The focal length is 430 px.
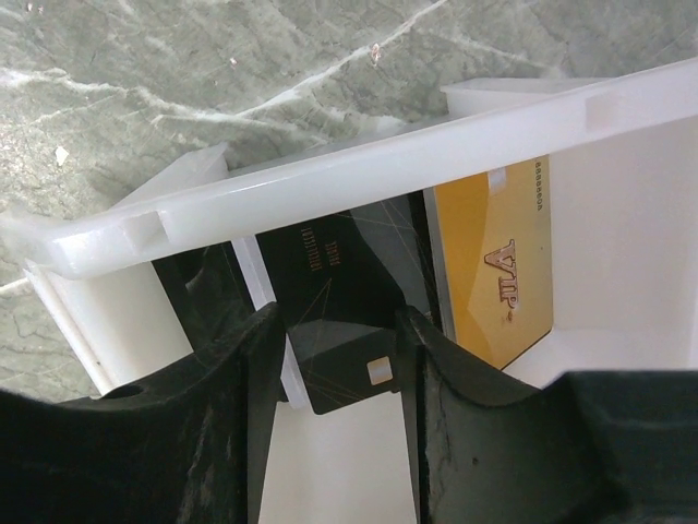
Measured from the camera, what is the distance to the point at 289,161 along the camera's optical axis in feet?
0.50

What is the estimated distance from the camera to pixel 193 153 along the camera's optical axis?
0.15m

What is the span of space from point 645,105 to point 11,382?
23.0cm

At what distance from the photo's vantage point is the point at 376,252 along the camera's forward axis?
0.467 feet

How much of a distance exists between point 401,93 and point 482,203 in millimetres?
49

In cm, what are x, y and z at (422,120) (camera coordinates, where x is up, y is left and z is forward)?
(5.0, -2.4, 15.5)

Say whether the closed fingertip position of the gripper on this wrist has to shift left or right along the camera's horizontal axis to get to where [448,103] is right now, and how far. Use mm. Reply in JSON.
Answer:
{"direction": "right", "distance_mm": 36}

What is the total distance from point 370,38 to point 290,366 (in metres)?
0.12

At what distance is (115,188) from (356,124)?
3.44 inches

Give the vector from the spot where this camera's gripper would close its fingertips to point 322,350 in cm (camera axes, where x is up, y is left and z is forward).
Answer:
(-1.7, 1.0, 0.7)

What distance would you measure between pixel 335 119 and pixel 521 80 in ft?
0.21

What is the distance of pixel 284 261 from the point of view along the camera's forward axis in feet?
0.46

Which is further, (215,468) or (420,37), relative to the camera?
(420,37)

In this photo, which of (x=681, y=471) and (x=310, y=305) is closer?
(x=681, y=471)

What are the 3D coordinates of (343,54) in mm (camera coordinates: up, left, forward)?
(69, 5, 143)

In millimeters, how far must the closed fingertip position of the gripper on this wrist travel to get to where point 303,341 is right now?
21

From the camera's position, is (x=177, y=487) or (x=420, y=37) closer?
(x=177, y=487)

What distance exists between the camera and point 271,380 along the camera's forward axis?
0.13 metres

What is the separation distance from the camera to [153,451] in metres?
0.06

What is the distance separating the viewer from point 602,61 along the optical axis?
15.6 centimetres

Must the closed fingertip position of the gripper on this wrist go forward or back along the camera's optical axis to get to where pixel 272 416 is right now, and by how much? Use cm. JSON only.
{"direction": "back", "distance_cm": 1.9}

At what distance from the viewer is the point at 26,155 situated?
5.53 inches

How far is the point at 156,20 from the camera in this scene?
131 mm

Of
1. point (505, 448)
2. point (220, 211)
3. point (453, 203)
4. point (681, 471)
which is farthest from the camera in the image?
point (453, 203)

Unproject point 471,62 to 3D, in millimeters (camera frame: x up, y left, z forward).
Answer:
(69, -40, 150)

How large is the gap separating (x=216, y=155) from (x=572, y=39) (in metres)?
0.13

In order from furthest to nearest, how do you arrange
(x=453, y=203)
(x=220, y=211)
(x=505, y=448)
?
(x=453, y=203) > (x=220, y=211) > (x=505, y=448)
